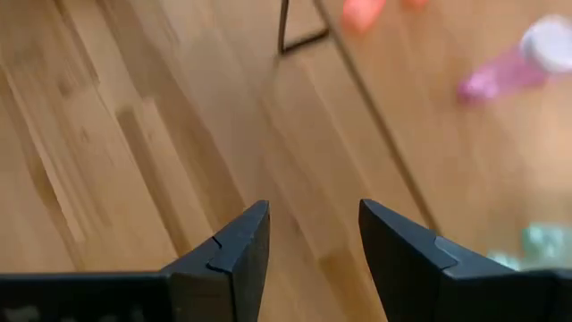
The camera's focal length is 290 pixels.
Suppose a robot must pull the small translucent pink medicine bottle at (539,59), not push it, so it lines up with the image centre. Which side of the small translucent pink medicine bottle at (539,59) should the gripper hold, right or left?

left

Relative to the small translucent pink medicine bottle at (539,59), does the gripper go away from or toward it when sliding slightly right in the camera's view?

toward

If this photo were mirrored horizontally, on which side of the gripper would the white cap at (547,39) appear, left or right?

left

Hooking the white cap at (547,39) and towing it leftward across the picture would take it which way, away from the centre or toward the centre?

toward the centre

